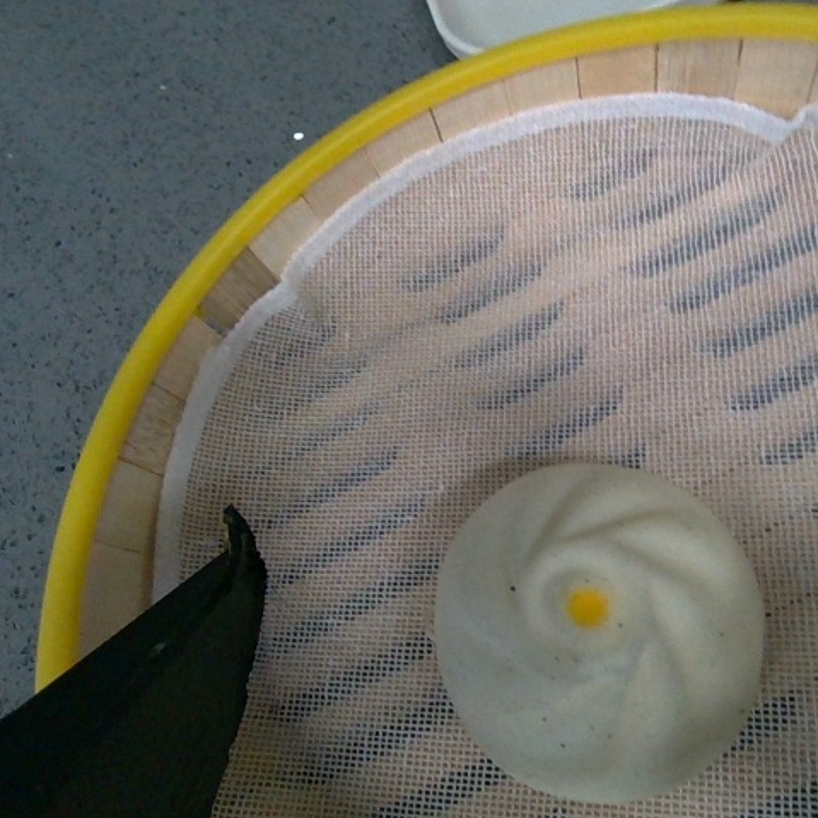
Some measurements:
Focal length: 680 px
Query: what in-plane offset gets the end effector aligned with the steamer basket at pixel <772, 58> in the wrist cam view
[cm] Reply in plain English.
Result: Getting the TCP in line with the steamer basket at pixel <772, 58> takes 5.3 cm right and 6.4 cm up.
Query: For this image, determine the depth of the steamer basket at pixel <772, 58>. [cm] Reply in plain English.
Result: Looking through the camera, the steamer basket at pixel <772, 58> is about 14.1 cm away.
